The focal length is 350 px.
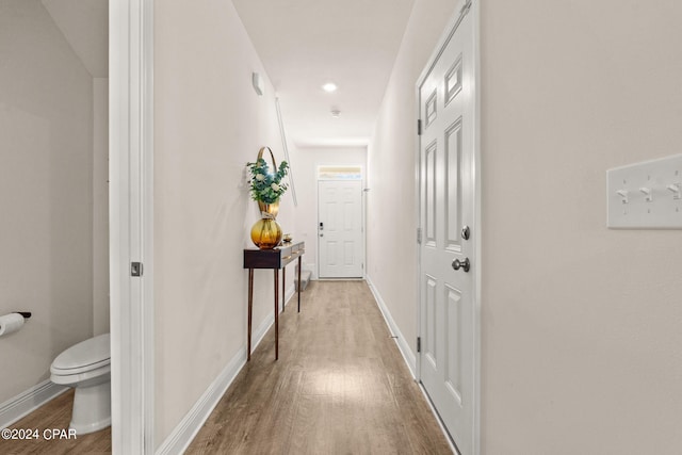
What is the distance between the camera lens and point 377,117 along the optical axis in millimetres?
4930

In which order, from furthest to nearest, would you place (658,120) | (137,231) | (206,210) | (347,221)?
(347,221)
(206,210)
(137,231)
(658,120)

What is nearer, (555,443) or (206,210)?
(555,443)

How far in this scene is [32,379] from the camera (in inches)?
78.9

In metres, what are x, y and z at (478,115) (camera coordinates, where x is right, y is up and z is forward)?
(0.51, 0.41, 1.29)

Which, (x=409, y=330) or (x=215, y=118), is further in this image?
(x=409, y=330)

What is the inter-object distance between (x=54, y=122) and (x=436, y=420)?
2895mm

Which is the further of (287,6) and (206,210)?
(287,6)

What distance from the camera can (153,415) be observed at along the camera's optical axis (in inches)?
55.4

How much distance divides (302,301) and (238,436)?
309cm

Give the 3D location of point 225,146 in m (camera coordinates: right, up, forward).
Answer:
(-0.78, 0.55, 2.35)

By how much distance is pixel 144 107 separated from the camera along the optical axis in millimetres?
1373

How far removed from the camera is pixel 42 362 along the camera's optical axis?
208 cm

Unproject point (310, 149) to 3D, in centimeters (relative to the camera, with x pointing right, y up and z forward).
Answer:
(-61, 156, 696)

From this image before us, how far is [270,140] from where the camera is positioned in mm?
3861

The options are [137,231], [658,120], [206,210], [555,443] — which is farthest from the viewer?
[206,210]

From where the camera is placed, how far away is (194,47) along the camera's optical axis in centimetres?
185

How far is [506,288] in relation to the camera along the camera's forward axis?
111 cm

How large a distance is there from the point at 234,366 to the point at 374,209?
3544 mm

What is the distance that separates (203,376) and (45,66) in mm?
2125

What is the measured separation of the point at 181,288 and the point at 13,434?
1153 mm

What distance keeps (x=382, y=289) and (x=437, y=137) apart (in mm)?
2899

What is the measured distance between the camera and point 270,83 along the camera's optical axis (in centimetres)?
384
